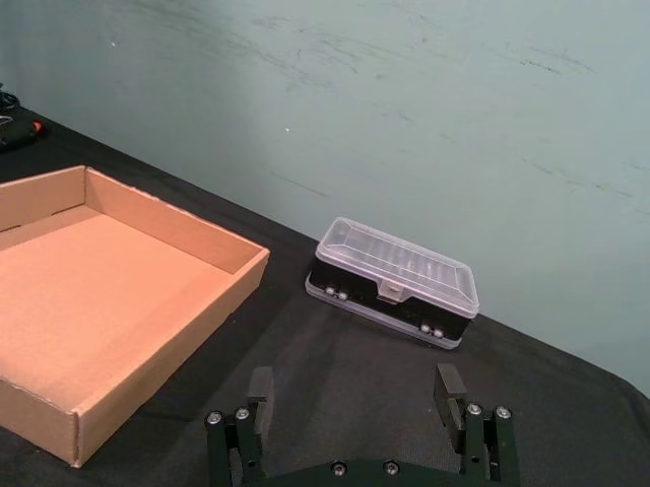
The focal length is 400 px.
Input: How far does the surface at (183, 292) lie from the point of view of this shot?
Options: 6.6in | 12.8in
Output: 12.8in
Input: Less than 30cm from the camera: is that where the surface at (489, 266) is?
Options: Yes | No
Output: No
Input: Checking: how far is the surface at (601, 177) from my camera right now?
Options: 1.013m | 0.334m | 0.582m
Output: 0.582m
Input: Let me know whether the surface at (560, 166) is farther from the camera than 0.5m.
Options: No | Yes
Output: Yes
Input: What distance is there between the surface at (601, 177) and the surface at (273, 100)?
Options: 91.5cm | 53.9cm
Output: 53.9cm
